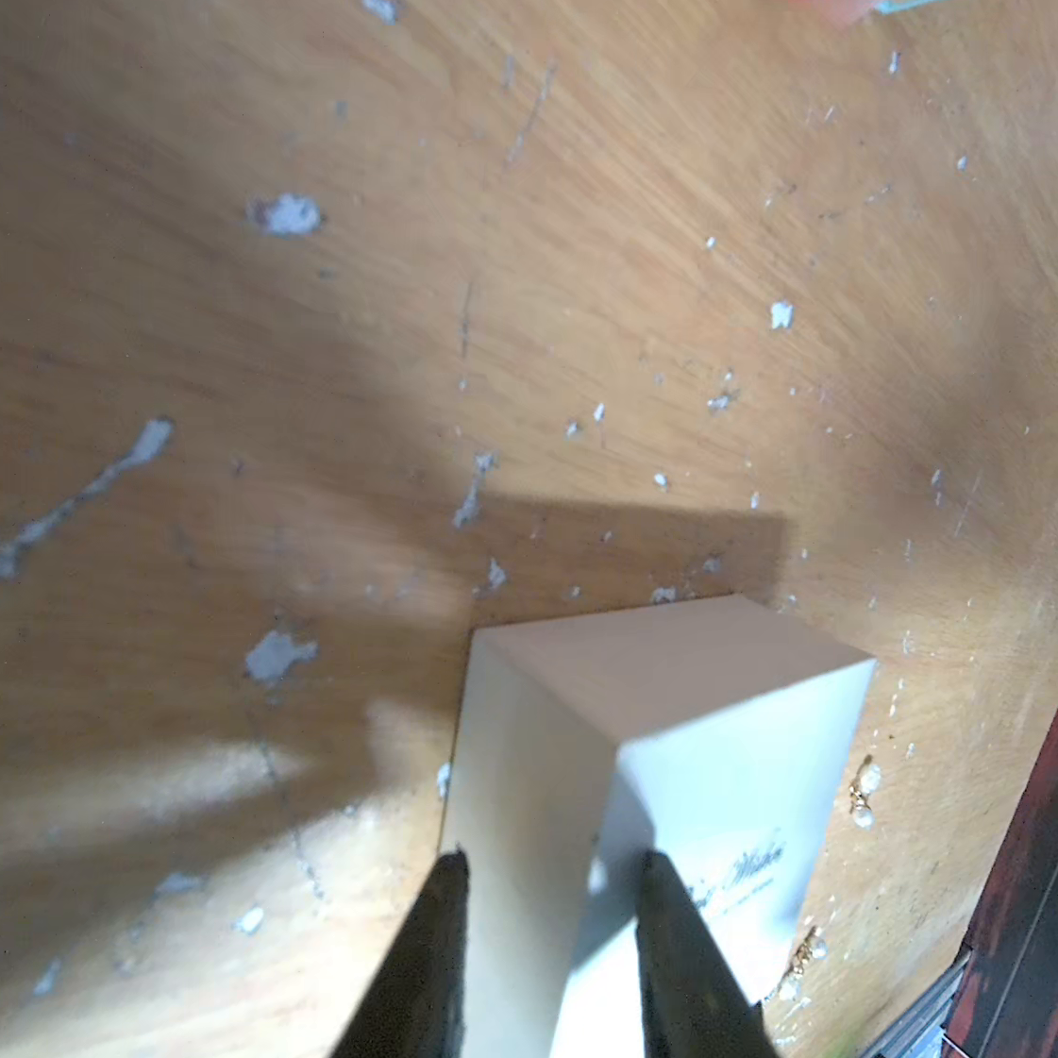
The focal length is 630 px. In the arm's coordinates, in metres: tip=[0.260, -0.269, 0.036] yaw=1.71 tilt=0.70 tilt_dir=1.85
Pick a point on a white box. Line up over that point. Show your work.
White box: at (640, 714)
Spot straight below the gripper: (530, 877)
Gap right in the picture ≈ 0.015 m
Gap up in the picture ≈ 0.025 m
Picture right, in the arm's axes = (cos(yaw), sin(yaw)) = (cos(1.71), sin(1.71)) = (-0.139, 0.990)
Picture up, in the arm's axes = (-sin(yaw), cos(yaw)) = (-0.990, -0.139)
Move = gap right * picture right + gap up * picture up = 0.015 * (-0.139, 0.990) + 0.025 * (-0.990, -0.139) = (-0.027, 0.011) m
Goal = tip + move = (0.260, -0.269) + (-0.027, 0.011) = (0.233, -0.258) m
Length of the move = sqrt((-0.027)^2 + 0.011^2) = 0.029 m
Lined up before the move (within 0.02 m)? 0.029 >= 0.02, so no
